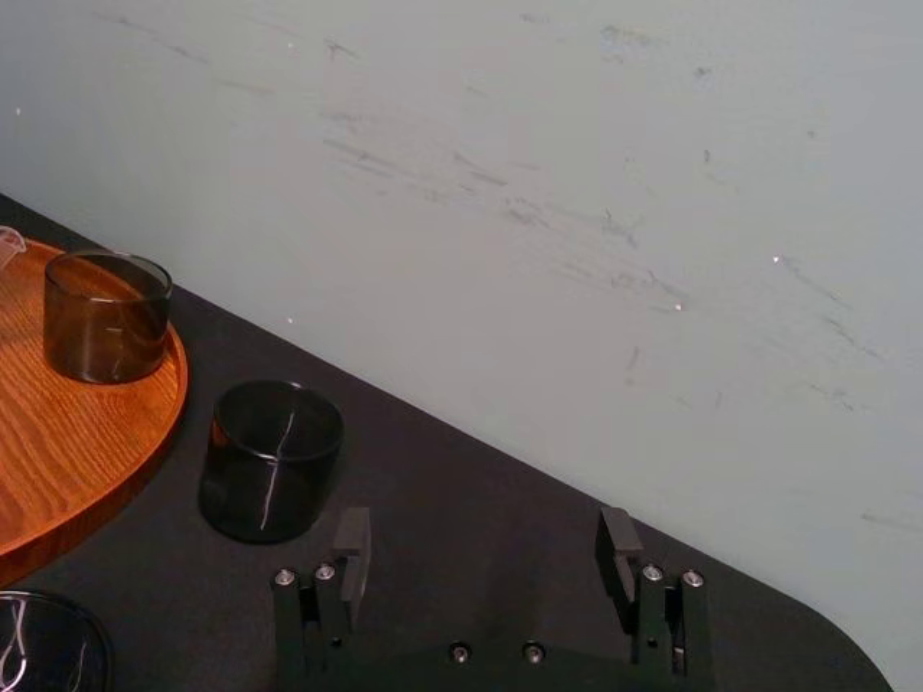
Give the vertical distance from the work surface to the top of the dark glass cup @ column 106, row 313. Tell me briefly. Its top is 2.6 in up.
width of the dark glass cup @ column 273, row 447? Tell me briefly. Just about 2.4 in.
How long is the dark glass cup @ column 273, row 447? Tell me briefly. around 3.4 in
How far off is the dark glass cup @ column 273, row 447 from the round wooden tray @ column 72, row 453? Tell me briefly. They're about 3.9 in apart.
